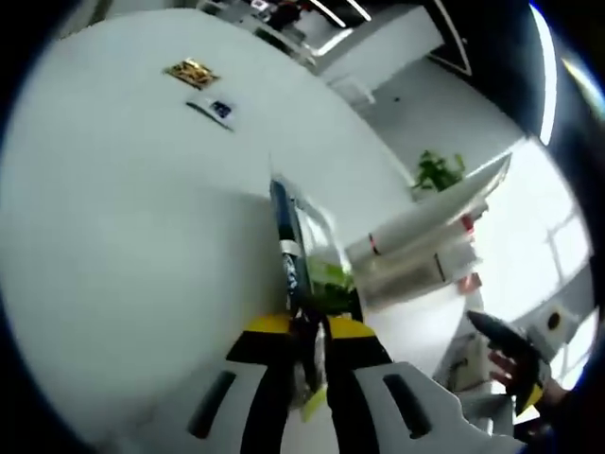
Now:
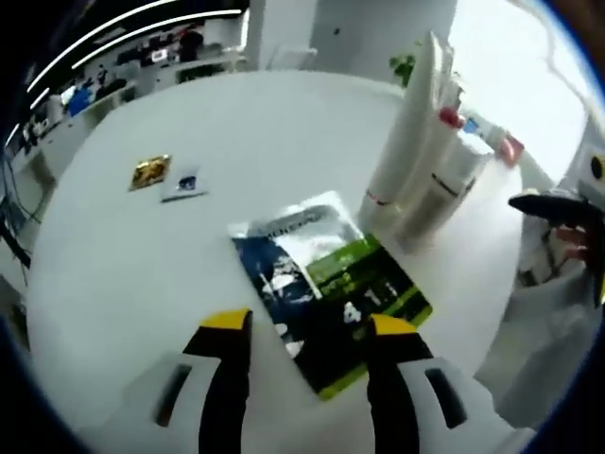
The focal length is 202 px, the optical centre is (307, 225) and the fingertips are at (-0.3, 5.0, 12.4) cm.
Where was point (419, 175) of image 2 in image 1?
[421, 248]
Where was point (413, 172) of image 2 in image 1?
[418, 243]
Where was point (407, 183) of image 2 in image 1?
[408, 248]
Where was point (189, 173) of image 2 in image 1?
[227, 103]
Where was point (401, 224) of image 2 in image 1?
[375, 281]
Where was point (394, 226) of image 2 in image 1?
[366, 280]
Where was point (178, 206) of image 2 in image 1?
[198, 120]
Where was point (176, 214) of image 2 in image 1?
[192, 124]
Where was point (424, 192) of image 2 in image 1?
[419, 264]
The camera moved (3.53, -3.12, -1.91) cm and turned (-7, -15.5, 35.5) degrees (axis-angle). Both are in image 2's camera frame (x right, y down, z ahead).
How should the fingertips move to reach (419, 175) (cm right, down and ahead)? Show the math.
In image 1: (421, 248)
Lens distortion: large, but it mostly cancels out here
With the camera's turn undone = (421, 248) rotated by (7, 15.5, -35.5) degrees = (489, 120)
Shift in x = 489 - 419 = 70 px
Pixels from centre = 489 - 307 = 182 px
Depth = (focal length · move right - pixels from centre · move ahead) / shift = (202 · 3.53 - 182 · (-1.91)) / 70 = (713.06 - (-347.62)) / 70 = 1060.68 / 70 = 15.2 cm
Right of the camera ≈ 9.8 cm
Down from the camera ≈ -4.4 cm
From the fingertips = (right, down, depth) - fingertips = (9.8, -4.4, 15.2) - (-0.3, 5.0, 12.4) = (10.1, -9.4, 2.8) cm
Would closing now pinch that exact spot? no
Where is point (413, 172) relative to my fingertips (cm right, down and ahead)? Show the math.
In image 1: (418, 243)
Lens distortion: large, but it mostly cancels out here
With the camera's turn undone = (418, 243) rotated by (7, 15.5, -35.5) degrees = (482, 118)
Shift in x = 482 - 413 = 69 px
Pixels from centre = 482 - 307 = 175 px
Depth = (focal length · move right - pixels from centre · move ahead) / shift = (202 · 3.53 - 175 · (-1.91)) / 69 = (713.06 - (-334.25)) / 69 = 1047.31 / 69 = 15.2 cm
Right of the camera ≈ 9.2 cm
Down from the camera ≈ -4.6 cm
From the fingertips = (right, down, depth) - fingertips = (9.2, -4.6, 15.2) - (-0.3, 5.0, 12.4) = (9.5, -9.6, 2.8) cm
Would closing now pinch that exact spot? no
